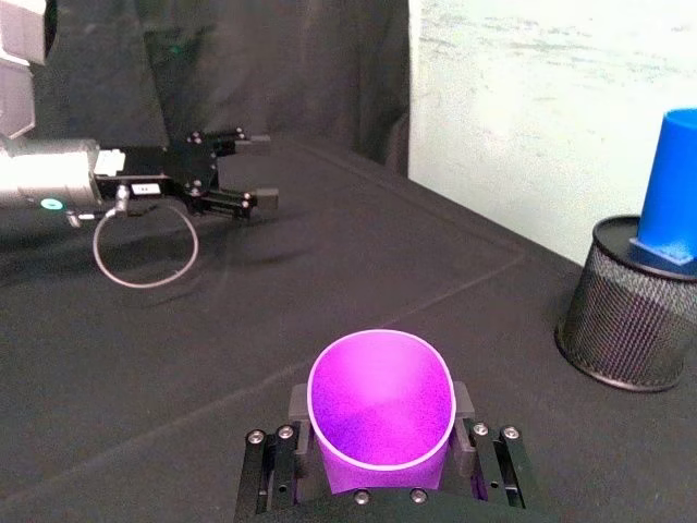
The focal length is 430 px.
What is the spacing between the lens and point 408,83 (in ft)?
3.19

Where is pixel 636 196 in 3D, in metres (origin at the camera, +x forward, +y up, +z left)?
(0.622, 0.096, -0.423)

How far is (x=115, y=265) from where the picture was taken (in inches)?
17.71

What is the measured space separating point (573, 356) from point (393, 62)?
2.574 feet

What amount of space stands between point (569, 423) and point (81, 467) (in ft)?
1.02

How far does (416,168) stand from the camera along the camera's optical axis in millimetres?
1067

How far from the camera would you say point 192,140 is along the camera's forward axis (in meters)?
0.40

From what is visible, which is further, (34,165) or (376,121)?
(376,121)

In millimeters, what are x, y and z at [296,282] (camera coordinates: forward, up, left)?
(421, -20, 50)

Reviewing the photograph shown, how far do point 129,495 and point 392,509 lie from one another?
215 mm

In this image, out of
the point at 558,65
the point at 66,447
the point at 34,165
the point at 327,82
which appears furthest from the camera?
the point at 327,82

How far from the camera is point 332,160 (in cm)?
71.4

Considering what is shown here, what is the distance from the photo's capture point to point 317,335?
35.7 cm

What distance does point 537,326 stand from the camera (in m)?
0.36

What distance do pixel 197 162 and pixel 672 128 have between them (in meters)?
0.35

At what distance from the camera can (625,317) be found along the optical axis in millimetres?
278

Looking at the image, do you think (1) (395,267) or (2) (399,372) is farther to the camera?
(1) (395,267)

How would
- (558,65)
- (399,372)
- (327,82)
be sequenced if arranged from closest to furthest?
(399,372) → (558,65) → (327,82)

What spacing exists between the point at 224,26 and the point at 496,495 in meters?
0.82

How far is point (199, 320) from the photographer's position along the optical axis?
37.4cm

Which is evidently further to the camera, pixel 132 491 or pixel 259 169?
pixel 259 169

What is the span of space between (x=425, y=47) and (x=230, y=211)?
2.435ft

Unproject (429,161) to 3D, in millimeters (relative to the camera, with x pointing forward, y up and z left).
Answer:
(1017, 239, -194)
